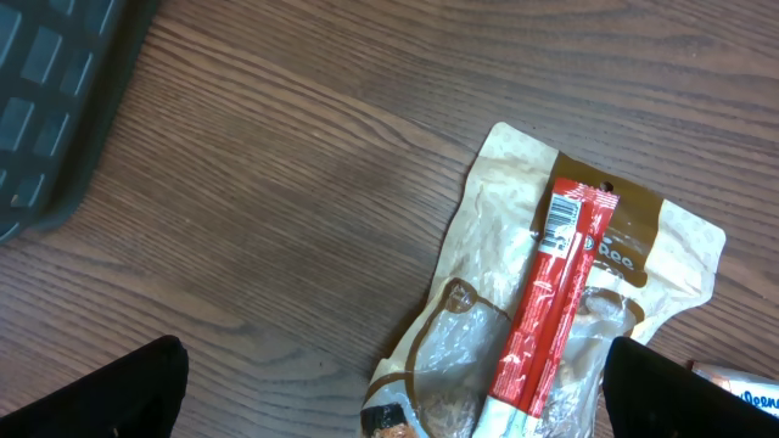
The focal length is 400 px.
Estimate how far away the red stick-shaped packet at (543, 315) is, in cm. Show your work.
True size ~ 2.8 cm
Opposite edges: (518, 307), (571, 324)
Apparent size = sqrt((571 - 518)**2 + (324 - 307)**2) = 56 px
Distance = focal length * true size / apparent size = 400 * 2.8 / 56 = 20.0 cm
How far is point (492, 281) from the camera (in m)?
0.23
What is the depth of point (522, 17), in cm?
25.2
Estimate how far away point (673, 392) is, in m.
0.07
